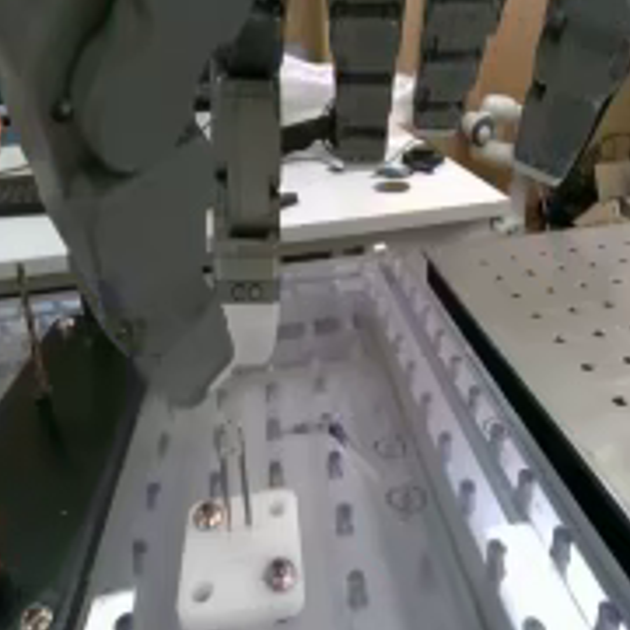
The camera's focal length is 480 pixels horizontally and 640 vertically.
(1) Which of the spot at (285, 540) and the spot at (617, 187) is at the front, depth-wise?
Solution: the spot at (285, 540)
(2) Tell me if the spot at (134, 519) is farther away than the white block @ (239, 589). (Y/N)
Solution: Y
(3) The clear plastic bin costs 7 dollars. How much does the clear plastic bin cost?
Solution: 7 dollars
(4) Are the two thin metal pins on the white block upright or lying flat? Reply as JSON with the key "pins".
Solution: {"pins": "upright"}
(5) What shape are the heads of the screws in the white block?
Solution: Round
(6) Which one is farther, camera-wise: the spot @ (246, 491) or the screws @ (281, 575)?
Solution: the spot @ (246, 491)
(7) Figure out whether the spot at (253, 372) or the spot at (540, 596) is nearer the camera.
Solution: the spot at (540, 596)
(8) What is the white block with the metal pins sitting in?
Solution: A clear plastic bin with holes
